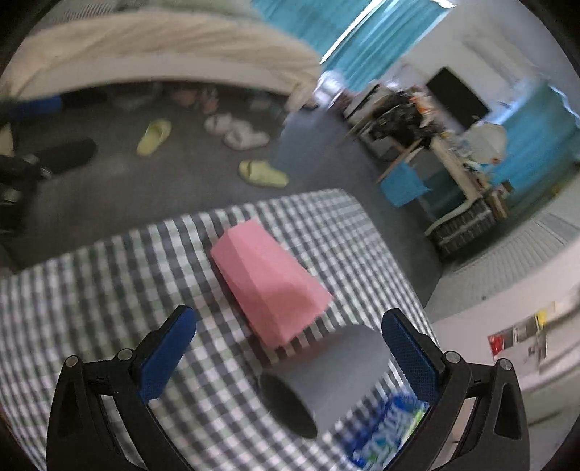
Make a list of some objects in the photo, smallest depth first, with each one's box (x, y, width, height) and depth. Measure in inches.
1. gray cup: [259, 325, 133, 114]; 4.5 in
2. yellow-green slipper: [137, 119, 35, 37]; 32.5 in
3. yellow-green slipper: [239, 160, 50, 28]; 40.5 in
4. white slipper: [204, 113, 30, 23]; 41.2 in
5. white slipper: [224, 129, 46, 22]; 42.6 in

